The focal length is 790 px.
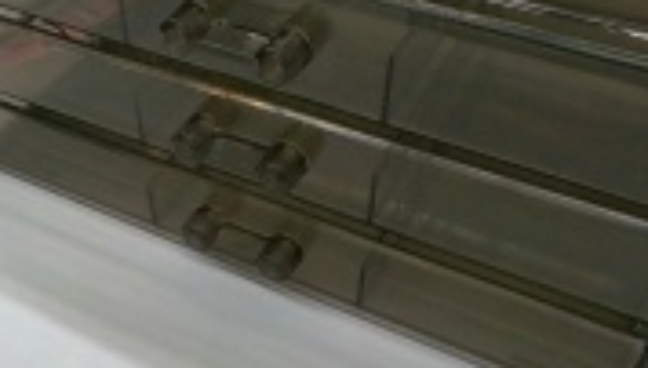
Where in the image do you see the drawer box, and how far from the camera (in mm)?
(413,81), 174 mm

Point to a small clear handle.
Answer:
[249, 27]

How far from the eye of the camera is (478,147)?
0.583 feet

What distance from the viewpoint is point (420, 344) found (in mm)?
226

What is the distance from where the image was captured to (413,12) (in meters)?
0.163

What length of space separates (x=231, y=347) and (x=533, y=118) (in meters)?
0.106

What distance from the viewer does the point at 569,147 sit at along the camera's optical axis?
0.552 ft

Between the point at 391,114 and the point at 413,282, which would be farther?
the point at 413,282

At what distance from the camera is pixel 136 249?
9.74 inches

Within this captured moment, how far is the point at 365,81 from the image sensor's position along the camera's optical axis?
18.0 centimetres

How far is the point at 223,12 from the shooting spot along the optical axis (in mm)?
183

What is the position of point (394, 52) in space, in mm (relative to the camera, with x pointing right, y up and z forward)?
(14, 27, 171)

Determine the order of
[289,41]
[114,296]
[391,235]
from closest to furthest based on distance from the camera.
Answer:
[289,41], [391,235], [114,296]

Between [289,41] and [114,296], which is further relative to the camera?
[114,296]

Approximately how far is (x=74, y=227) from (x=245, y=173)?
0.075 metres

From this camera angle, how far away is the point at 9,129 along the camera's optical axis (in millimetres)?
251

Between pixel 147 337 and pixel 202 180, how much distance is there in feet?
0.158

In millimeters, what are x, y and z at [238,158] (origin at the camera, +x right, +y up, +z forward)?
(-23, 7, 211)

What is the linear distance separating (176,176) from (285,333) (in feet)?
0.181
